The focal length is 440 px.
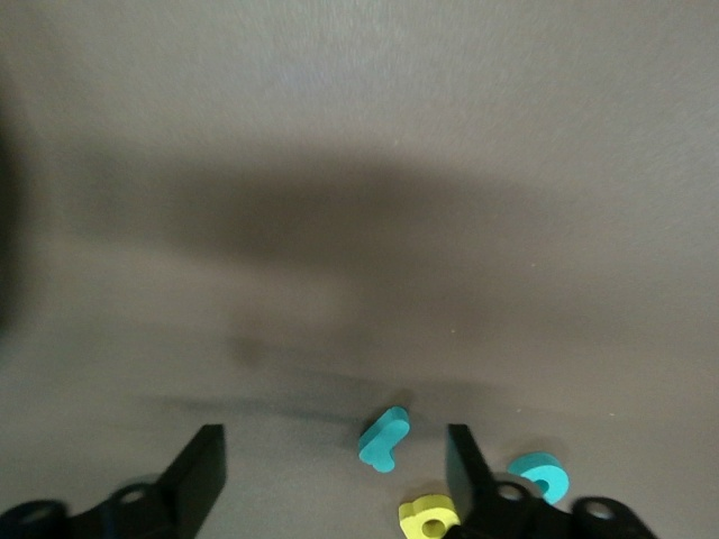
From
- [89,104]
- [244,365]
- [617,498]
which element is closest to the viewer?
[89,104]

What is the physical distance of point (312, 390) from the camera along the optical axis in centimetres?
16.8

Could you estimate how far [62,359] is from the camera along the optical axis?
15.6cm

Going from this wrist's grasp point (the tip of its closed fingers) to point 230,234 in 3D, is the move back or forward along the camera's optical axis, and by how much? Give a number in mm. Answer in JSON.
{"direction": "back", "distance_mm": 20}

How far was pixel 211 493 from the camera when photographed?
141 millimetres

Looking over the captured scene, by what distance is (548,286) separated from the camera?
158 mm

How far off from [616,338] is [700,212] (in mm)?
53

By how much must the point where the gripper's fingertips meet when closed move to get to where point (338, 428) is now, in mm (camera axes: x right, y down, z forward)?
(1, 0, 11)

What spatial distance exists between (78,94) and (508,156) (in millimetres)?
132

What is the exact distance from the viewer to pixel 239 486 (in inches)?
7.22

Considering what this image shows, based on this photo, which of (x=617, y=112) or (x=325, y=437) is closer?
(x=617, y=112)

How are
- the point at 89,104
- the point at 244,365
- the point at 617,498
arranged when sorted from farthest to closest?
the point at 617,498 > the point at 244,365 > the point at 89,104

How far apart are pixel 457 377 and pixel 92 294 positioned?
136mm

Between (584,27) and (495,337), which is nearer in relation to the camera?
(584,27)

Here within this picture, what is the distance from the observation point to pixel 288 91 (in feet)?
0.42

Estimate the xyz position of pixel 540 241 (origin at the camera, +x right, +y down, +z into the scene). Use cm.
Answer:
(6.2, -1.1, 15.1)

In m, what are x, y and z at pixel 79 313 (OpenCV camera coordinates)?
(-0.099, 0.014, 0.150)

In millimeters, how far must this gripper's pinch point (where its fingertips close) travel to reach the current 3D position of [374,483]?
39

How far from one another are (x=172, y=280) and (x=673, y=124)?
6.81 inches

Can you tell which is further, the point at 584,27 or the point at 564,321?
the point at 564,321

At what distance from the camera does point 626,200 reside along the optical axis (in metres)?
0.15

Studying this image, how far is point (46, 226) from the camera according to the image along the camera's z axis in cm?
13.8

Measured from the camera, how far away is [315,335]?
0.16 m

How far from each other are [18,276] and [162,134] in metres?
0.07

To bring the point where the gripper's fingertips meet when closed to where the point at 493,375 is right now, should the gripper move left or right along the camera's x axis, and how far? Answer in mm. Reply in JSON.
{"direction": "right", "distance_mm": 62}

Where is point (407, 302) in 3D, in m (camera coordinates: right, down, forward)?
(0.016, 0.010, 0.157)

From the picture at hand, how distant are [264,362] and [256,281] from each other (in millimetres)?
33
